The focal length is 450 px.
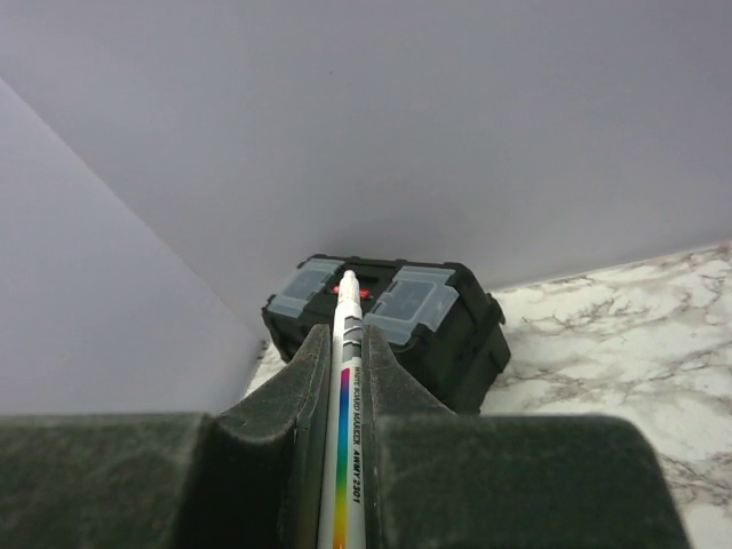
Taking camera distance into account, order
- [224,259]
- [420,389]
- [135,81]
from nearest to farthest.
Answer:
[420,389] < [135,81] < [224,259]

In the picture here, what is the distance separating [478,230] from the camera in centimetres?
81.3

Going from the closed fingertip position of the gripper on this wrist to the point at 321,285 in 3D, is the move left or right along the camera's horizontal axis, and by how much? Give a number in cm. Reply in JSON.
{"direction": "left", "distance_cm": 7.9}

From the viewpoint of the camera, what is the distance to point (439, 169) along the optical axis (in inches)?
29.51

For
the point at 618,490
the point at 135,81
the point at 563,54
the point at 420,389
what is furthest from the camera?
the point at 135,81

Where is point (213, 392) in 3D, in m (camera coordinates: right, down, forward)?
(-0.362, 0.269, 1.039)

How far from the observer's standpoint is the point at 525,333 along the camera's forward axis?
77.2 centimetres

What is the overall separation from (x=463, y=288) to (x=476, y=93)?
287 mm

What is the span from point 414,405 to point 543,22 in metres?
0.642

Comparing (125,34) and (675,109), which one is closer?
(675,109)

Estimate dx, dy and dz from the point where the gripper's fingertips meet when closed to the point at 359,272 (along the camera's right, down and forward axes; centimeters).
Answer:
(-1.0, -2.7, 63.3)

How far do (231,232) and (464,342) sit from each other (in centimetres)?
57.1

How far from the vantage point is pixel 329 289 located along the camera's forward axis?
0.788 meters

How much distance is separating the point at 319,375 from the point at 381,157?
699 millimetres

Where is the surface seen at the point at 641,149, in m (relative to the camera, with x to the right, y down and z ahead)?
(0.397, -0.187, 0.649)

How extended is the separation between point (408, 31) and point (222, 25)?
28.8cm

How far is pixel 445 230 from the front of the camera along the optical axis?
32.69 inches

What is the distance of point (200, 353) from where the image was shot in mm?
1037

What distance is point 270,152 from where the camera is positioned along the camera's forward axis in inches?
31.79

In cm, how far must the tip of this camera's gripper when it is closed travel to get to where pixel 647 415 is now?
58.4

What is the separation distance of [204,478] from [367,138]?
753mm

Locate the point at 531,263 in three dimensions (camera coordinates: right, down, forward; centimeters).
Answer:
(30.1, -2.5, 83.2)

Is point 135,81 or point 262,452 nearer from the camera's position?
point 262,452

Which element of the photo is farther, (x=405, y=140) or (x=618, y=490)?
(x=405, y=140)

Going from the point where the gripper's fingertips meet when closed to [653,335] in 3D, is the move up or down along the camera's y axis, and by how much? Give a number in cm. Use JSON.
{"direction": "down", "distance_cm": 6.6}

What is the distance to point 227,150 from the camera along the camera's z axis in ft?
2.708

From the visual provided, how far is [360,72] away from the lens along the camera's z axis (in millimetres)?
675
